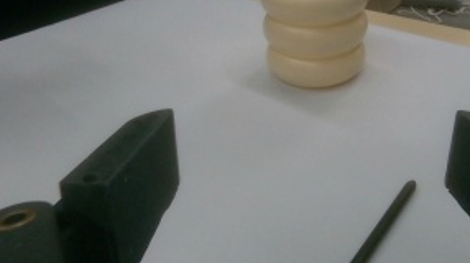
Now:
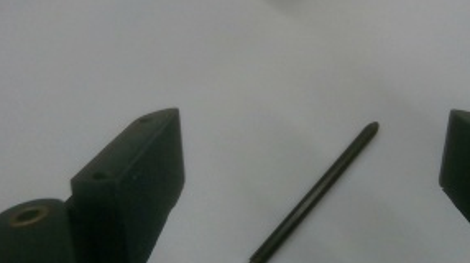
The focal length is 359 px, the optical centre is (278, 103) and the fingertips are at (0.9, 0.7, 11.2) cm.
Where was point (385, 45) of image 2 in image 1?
[406, 129]
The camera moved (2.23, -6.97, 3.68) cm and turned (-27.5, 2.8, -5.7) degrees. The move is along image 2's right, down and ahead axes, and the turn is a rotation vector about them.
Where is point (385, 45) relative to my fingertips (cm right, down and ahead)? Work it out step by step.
Same point in image 1: (406, 129)
Lens distortion: small
Corrected for the turn = (406, 129) rotated by (27.5, -2.8, 5.7) degrees = (401, -37)
Shift in y = -37 - 45 = -82 px
Pixels from centre = -37 - 103 = -140 px
Depth = (focal length · move down - pixels from centre · move ahead) / shift = (359 · (-6.97) - (-140) · 3.68) / (-82) = (-2502.23 - (-515.2)) / (-82) = -1987.03 / (-82) = 24.2 cm
Right of the camera = (x - centre x) · depth / focal length = (385 - 278) · 24.2 / 359 = 7.2 cm
Down from the camera = (y - centre y) · depth / focal length = (45 - 103) · 24.2 / 359 = -3.9 cm
Offset = (right, down, depth) - fingertips = (7.2, -3.9, 24.2) - (0.9, 0.7, 11.2) = (6.3, -4.6, 13.0) cm
Between the fingers? no
